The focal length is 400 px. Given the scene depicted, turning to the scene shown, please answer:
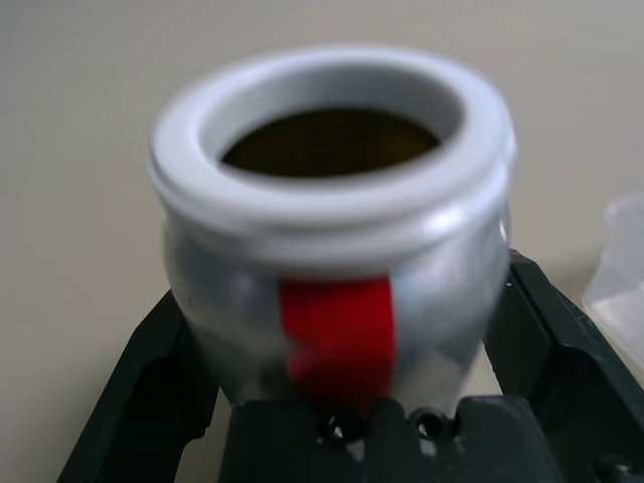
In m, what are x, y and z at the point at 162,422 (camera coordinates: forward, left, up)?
(0.079, 0.033, -0.036)

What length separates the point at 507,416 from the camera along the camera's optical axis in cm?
6.2

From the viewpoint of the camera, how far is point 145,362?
7.7 centimetres

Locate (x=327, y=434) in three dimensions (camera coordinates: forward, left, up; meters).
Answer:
(0.063, 0.000, -0.030)

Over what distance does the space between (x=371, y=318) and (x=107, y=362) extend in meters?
0.13

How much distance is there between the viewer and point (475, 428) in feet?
0.20

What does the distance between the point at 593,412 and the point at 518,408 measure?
0.059 feet

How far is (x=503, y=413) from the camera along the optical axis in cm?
6.3

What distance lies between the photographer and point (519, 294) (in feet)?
0.29

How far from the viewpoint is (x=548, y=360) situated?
0.252ft

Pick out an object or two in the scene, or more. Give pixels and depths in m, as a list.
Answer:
- silver-grey bottle (338,331): 0.064 m

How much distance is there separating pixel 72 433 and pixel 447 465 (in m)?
0.13

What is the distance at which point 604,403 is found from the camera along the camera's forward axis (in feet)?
0.22

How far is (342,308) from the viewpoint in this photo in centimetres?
6.3
